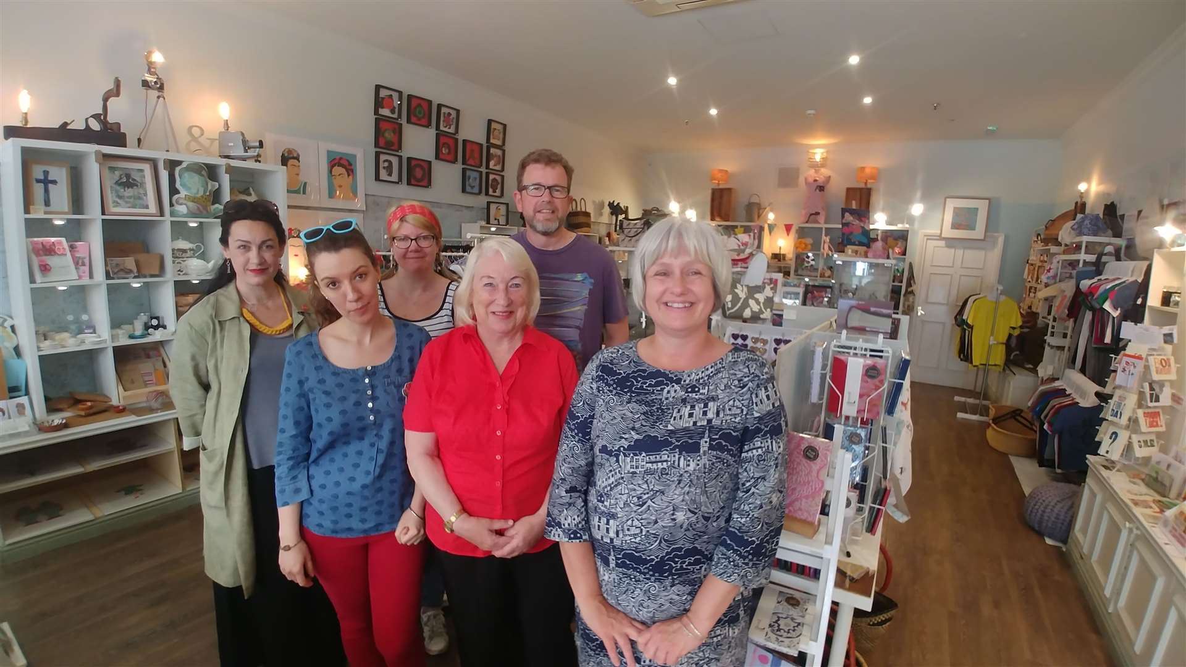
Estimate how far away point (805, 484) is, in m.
1.352
